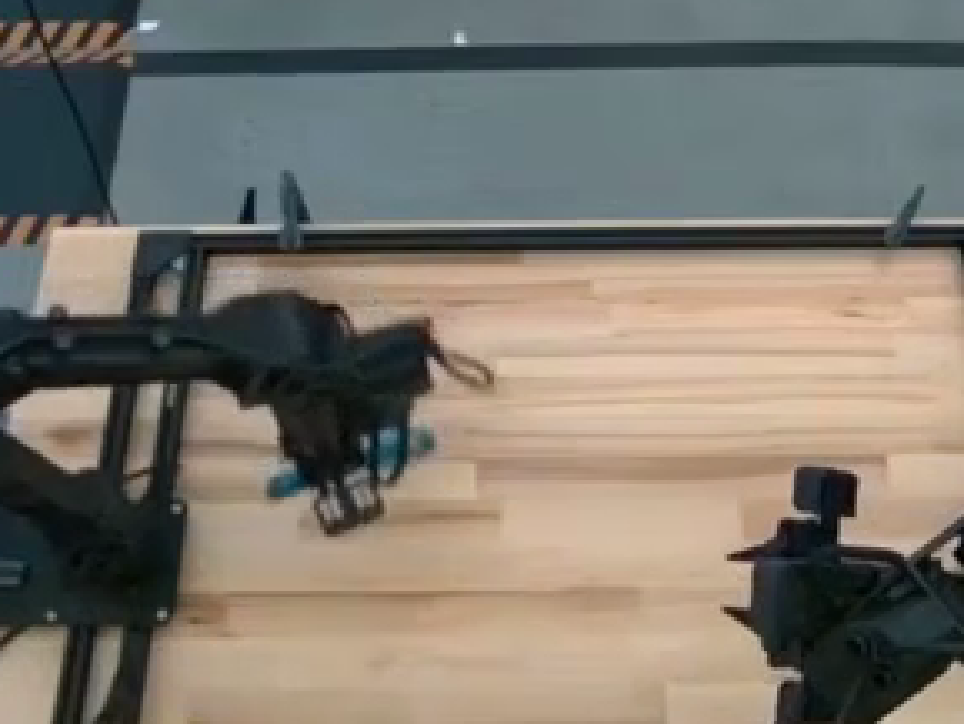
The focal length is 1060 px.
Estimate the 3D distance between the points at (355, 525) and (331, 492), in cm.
3.5
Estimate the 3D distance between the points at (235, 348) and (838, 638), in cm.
45.0
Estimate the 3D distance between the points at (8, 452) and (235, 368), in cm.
18.8
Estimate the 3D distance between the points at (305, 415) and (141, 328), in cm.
15.7
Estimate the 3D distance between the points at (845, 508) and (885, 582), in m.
0.07
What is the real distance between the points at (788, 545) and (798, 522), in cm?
1.9
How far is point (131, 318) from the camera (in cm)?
72.6
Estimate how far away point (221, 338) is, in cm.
75.2
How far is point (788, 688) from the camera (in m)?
0.74
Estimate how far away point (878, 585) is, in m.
0.70
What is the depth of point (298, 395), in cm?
79.4
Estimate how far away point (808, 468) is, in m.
0.75
